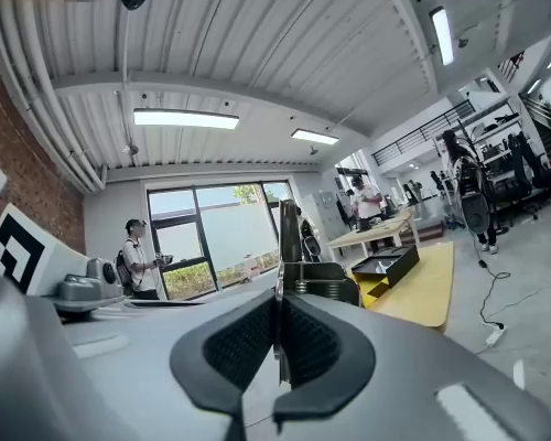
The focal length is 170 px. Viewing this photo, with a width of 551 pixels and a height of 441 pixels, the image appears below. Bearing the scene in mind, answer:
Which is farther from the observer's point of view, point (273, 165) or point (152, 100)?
point (273, 165)

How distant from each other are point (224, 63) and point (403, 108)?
33.307ft

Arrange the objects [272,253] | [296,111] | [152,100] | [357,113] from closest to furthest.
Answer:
1. [152,100]
2. [296,111]
3. [357,113]
4. [272,253]

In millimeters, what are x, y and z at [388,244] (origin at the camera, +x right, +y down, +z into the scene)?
(4977, 1098, 6566)

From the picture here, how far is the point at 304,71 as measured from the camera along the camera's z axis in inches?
171.28

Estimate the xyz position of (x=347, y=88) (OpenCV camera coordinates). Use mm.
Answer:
(3014, -5442, 5467)

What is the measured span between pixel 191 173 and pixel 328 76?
299.05 inches

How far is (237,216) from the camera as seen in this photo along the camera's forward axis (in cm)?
992.0

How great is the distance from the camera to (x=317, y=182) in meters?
13.15

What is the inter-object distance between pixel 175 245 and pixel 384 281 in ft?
29.50

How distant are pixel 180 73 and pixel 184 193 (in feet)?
21.05

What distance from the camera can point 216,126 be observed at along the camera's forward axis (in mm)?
4882

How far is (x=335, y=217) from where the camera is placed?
1136.3 centimetres

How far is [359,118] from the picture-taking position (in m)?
7.79

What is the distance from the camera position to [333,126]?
731.1 cm

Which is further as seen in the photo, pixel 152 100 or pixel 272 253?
pixel 272 253

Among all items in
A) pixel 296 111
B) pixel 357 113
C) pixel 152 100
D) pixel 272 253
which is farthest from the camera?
pixel 272 253

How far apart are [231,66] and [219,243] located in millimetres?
7976

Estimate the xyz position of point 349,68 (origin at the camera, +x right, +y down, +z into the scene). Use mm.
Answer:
(2733, -5505, 4453)

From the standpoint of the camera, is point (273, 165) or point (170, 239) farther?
point (273, 165)

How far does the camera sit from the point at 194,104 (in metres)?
4.50

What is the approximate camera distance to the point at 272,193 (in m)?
11.61

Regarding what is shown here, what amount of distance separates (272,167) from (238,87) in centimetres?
654.2
